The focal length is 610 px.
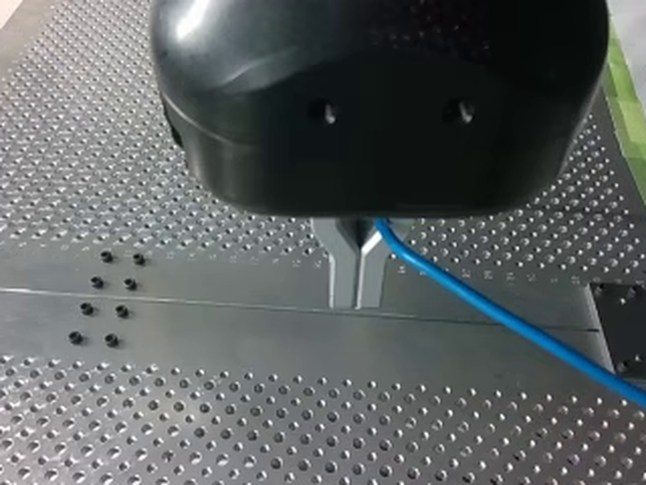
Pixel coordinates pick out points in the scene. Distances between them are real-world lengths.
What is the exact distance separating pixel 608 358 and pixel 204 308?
1.136 feet

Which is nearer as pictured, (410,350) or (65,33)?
(410,350)

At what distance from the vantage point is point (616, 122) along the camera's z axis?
0.74 meters

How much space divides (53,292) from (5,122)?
270 millimetres

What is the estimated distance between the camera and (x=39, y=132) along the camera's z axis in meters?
0.69

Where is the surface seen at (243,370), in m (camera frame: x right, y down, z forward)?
(-0.065, 0.105, 0.496)

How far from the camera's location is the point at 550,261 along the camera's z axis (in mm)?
589

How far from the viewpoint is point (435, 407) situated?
18.95 inches

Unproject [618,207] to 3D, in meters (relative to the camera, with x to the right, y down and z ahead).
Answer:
(0.306, -0.036, 0.644)

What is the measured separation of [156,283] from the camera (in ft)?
1.81

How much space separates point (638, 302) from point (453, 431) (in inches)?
8.74

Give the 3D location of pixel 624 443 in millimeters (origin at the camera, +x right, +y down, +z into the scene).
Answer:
(229, 153, 467)

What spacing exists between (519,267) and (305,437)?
0.26 m

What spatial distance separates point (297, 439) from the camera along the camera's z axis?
0.46 meters

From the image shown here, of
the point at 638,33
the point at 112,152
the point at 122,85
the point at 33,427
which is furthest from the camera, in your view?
the point at 638,33

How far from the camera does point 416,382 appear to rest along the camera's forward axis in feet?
1.62

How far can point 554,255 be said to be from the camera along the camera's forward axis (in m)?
0.59

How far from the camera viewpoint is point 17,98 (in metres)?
0.73

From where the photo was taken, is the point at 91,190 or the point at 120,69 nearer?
the point at 91,190

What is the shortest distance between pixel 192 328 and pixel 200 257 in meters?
0.08

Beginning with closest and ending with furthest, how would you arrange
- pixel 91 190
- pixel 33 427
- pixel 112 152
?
pixel 33 427
pixel 91 190
pixel 112 152

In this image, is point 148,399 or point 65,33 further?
point 65,33

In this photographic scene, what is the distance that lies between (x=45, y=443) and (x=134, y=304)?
135 mm
